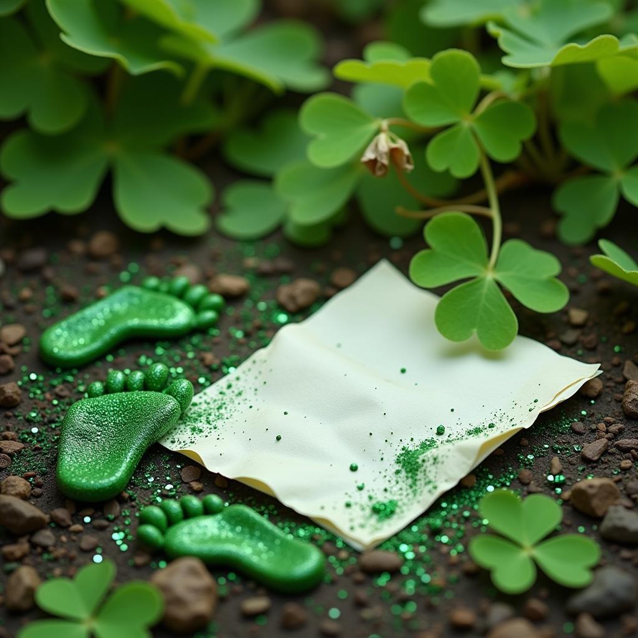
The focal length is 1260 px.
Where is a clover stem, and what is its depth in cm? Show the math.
Position in the image: (493, 209)
Edges: (481, 149), (493, 268)
Apparent size = √((493 − 481)² + (268 − 149)²) = 120 px
True size ≈ 2.8 cm
Depth = focal length × true size / apparent size = 1260 × 2.8 / 120 = 29.4 cm
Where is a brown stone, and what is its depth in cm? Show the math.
Position in the image: (186, 594)
Edges: (180, 558), (192, 632)
Apparent size = √((192 − 180)² + (632 − 558)²) = 75 px
True size ≈ 1.4 cm
Depth = focal length × true size / apparent size = 1260 × 1.4 / 75 = 23.5 cm
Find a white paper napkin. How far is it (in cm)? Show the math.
Position in the image: (369, 407)
Edges: (167, 446), (599, 366)
Apparent size = √((599 − 167)² + (446 − 366)²) = 439 px
True size ≈ 9.4 cm
Depth = focal length × true size / apparent size = 1260 × 9.4 / 439 = 27.0 cm
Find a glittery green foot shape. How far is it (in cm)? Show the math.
Position in the image: (232, 541)
Edges: (141, 511), (323, 570)
Apparent size = √((323 − 141)² + (570 − 511)²) = 191 px
True size ≈ 3.8 cm
Depth = focal length × true size / apparent size = 1260 × 3.8 / 191 = 25.1 cm
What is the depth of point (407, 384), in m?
0.277
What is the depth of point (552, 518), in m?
0.244
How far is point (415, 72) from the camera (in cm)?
29.5
